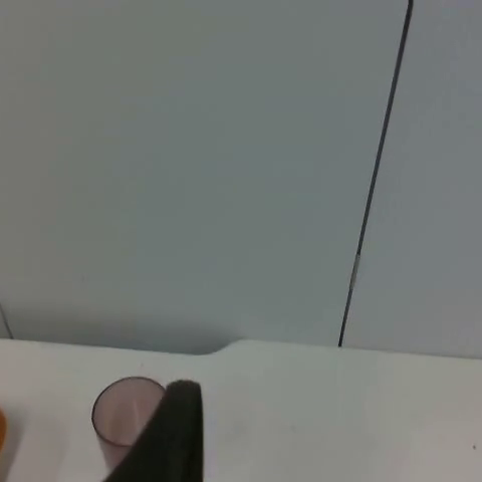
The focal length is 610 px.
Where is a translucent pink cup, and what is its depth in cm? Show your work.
Location: (124, 407)
Opposite edges: (100, 444), (143, 377)
Apparent size = √((143 − 100)² + (444 − 377)²) = 80 px
Actual size ≈ 7.1 cm
Depth = focal length × actual size ÷ apparent size = 610 × 7.1 ÷ 80 = 54.1 cm
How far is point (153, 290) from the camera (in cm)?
68.8
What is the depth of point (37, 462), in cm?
61.6
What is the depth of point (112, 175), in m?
0.58
